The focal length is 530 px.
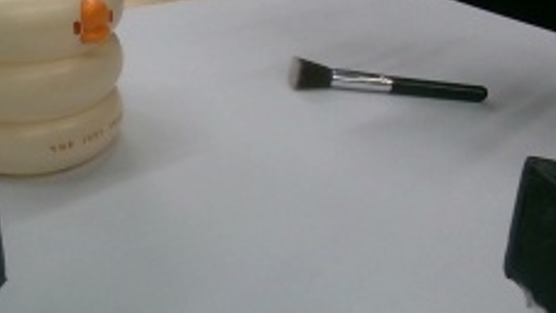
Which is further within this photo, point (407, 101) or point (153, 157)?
point (407, 101)

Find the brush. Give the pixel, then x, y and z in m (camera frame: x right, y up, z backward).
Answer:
[385,84], at (0.078, 0.054, -0.410)

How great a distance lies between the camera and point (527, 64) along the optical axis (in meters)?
0.51

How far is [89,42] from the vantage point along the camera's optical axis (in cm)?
24.0

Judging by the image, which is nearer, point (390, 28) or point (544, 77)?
point (544, 77)

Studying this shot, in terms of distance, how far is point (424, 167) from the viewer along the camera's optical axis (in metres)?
0.34

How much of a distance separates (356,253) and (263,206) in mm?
52

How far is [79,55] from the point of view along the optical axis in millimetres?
246

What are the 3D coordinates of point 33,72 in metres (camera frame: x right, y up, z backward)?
(-0.114, 0.040, -0.234)

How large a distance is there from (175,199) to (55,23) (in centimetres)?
10.5

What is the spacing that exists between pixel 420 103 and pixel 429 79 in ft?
0.17

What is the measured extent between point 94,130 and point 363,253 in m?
0.15

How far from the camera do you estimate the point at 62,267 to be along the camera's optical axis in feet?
0.72

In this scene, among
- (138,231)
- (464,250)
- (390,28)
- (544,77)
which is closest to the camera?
(138,231)

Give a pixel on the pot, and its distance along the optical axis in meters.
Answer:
(15, 57), 0.226 meters

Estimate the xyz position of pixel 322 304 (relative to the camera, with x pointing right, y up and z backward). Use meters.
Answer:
(0.018, -0.062, -0.230)

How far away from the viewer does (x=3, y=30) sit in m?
0.22

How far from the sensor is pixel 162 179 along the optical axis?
28.5 centimetres

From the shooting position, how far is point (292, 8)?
56.1cm
